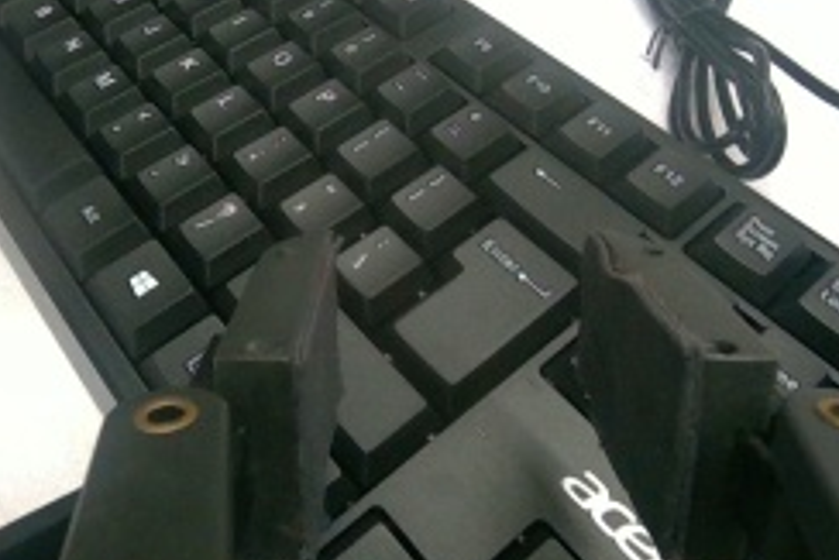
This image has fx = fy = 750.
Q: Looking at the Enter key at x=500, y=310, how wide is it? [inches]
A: Just about 0.8 inches.
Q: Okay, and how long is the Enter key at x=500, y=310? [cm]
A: It's about 3.5 centimeters long.
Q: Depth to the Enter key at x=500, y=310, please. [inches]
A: The depth is 5.5 inches.
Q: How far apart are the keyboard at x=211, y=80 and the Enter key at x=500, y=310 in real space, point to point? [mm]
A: approx 94 millimeters
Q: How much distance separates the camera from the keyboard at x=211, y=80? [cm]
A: Roughly 18.3 centimeters from the viewpoint.
